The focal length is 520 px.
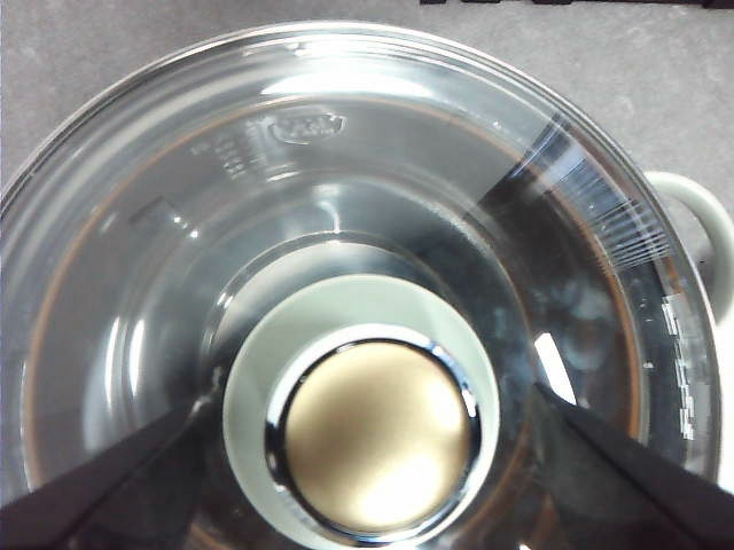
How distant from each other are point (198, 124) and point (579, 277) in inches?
5.95

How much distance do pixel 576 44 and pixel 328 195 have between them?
216 mm

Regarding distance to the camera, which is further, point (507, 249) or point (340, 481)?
point (507, 249)

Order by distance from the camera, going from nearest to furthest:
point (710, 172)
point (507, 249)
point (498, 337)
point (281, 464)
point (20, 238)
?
point (281, 464) < point (20, 238) < point (507, 249) < point (498, 337) < point (710, 172)

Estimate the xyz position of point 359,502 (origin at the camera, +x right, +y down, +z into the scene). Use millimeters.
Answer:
(-5, 47, 109)

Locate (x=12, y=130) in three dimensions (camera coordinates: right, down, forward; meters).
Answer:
(-0.206, -0.080, 0.290)

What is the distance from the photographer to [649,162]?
13.06 inches

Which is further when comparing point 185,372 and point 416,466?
point 185,372

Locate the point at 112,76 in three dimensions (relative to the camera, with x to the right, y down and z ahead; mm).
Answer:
(-153, -113, 298)

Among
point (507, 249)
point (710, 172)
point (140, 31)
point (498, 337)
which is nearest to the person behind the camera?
point (507, 249)

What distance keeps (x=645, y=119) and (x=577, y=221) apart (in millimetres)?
185

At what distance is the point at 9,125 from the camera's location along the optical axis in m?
0.29

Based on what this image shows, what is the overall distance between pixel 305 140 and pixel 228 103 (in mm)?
32

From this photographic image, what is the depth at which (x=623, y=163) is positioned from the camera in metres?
0.18

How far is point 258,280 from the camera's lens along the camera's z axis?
24.0cm

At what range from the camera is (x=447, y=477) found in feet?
0.36

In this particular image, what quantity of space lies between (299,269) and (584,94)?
0.719 ft

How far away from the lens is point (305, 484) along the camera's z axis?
10.8 cm

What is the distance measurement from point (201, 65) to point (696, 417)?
20.2 cm

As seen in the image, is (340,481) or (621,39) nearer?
(340,481)

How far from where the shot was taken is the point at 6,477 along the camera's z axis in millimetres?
156

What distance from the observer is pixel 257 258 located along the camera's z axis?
9.28 inches

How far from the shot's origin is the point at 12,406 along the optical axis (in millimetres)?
160
